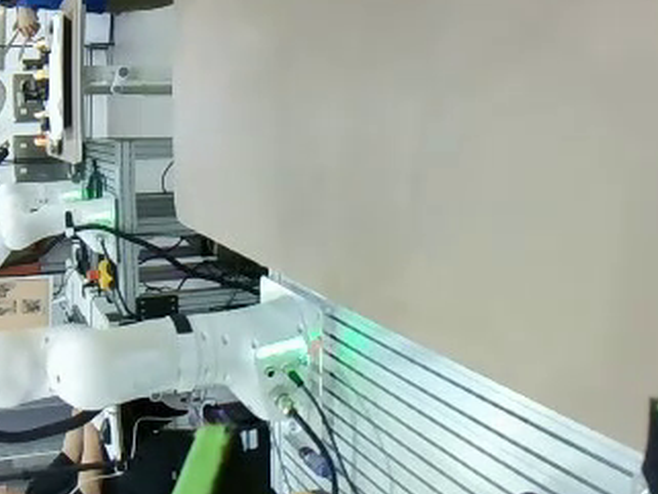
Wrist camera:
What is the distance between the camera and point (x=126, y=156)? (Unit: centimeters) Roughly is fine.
240
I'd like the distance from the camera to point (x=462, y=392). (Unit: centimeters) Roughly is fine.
78
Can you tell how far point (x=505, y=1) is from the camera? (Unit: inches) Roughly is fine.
19
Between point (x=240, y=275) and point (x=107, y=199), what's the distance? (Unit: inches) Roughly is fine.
23
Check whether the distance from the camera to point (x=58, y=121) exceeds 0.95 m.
yes
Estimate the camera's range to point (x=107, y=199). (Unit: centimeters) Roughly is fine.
259
